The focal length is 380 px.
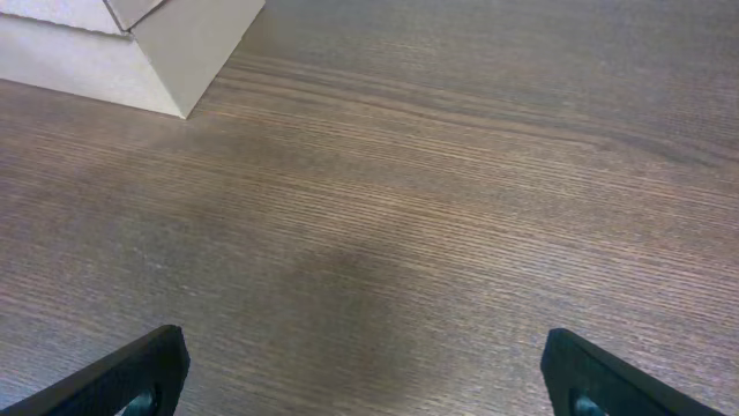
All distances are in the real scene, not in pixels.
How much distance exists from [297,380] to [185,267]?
8.5 centimetres

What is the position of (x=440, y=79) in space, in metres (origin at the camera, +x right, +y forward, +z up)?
(0.052, 0.264, 0.090)

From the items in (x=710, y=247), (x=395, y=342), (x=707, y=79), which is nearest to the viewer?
(x=395, y=342)

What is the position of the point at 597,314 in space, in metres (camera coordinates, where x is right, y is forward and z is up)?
(0.113, 0.182, -0.053)

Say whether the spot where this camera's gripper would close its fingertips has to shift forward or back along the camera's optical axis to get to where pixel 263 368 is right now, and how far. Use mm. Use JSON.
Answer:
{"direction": "forward", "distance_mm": 78}

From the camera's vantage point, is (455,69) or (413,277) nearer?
(413,277)

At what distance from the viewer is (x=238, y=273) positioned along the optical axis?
7.73 inches

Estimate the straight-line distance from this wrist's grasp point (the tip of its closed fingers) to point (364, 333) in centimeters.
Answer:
8.9

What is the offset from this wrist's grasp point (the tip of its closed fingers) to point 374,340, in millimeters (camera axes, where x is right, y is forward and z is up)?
(4, 84, -29)

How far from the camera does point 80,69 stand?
23.6cm

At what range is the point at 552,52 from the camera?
0.275m

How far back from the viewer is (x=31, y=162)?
0.235 meters

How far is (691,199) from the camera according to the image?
213 mm

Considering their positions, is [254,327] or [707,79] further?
[707,79]

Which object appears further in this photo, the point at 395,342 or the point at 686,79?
the point at 686,79

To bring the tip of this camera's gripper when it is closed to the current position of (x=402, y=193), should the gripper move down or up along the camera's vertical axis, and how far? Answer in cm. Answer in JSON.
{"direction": "up", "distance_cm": 4.2}

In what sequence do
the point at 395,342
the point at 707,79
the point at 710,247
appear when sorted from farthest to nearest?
the point at 707,79
the point at 710,247
the point at 395,342

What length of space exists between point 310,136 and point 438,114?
0.280 ft

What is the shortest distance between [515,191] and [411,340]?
0.105 m

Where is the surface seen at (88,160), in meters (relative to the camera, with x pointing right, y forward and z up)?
(-0.176, 0.236, 0.030)

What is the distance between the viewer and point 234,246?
204 mm

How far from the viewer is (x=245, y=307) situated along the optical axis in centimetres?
18.7

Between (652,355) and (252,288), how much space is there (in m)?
0.195

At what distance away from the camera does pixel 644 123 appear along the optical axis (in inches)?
9.47

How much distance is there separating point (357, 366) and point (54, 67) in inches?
10.42

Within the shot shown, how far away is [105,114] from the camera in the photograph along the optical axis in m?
0.254

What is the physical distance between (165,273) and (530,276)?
19.0 centimetres
